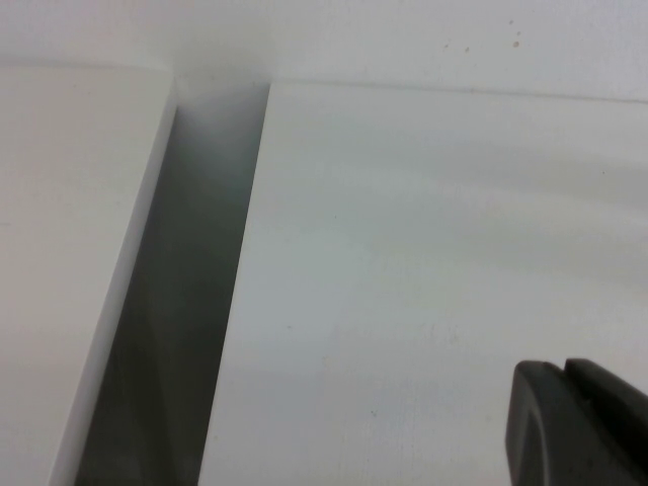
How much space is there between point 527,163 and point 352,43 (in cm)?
18.6

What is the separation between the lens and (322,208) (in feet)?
1.40

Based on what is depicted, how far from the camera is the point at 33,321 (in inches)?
13.10

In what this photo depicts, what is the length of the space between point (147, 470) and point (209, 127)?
411 millimetres

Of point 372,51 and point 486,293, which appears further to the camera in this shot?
point 372,51

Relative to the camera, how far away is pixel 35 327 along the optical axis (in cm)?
33.0

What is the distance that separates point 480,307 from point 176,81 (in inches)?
14.42

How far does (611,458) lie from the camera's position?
0.259ft

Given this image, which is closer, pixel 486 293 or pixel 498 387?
pixel 498 387

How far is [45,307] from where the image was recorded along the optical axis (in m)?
0.34

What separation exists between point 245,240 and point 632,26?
39.6 centimetres

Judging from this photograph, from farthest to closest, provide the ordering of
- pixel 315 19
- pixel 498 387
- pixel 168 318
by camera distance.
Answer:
pixel 168 318 > pixel 315 19 > pixel 498 387

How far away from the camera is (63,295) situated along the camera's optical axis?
34.9 centimetres

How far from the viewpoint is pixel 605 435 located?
8.4 cm

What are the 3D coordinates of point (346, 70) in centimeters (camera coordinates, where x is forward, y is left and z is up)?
(56.2, -2.4, 16.6)

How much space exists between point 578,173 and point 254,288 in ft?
0.92

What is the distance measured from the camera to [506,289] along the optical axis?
1.223 feet

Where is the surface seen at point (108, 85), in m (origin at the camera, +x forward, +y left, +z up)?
(0.548, 0.188, 0.147)

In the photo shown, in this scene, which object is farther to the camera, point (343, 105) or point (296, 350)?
point (343, 105)

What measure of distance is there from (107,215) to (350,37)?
10.66 inches

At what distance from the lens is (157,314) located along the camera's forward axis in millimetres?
761

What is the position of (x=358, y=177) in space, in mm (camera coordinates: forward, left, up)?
(457, -29, 55)

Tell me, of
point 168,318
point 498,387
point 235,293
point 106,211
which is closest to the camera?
point 498,387
